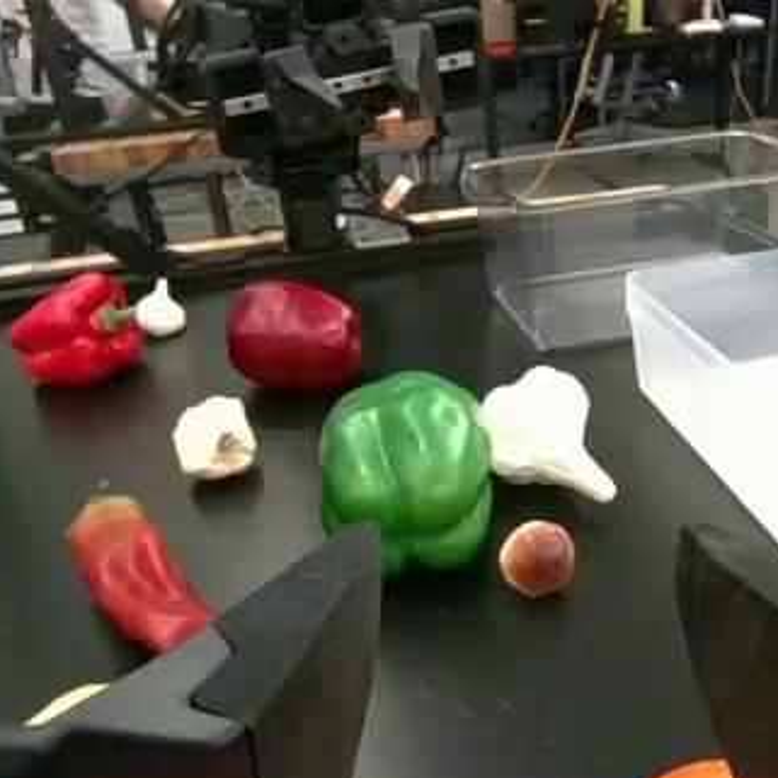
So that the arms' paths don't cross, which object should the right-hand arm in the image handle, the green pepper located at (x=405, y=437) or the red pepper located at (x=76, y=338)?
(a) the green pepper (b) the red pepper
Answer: a
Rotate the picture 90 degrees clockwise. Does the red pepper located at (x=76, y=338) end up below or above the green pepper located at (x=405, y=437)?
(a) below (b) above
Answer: b
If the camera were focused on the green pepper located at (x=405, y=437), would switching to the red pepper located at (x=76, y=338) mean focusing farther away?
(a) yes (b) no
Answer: a
